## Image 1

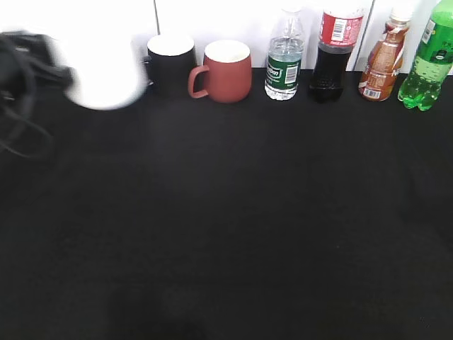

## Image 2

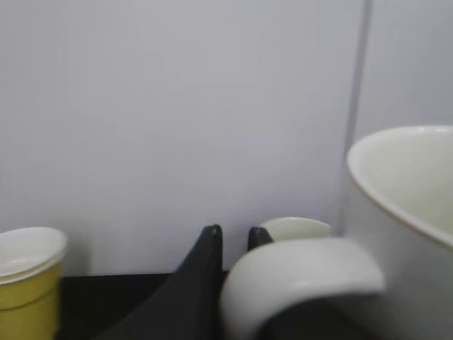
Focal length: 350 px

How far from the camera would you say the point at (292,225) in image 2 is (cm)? 35.1 centimeters
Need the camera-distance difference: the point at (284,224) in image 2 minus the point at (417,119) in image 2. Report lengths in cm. -7.2 centimeters
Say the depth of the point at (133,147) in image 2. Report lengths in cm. 43.5 centimeters
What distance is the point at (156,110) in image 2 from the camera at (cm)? 42.3 centimeters
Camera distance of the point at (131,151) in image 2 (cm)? 43.6 centimeters
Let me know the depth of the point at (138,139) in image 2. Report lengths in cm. 43.3 centimeters
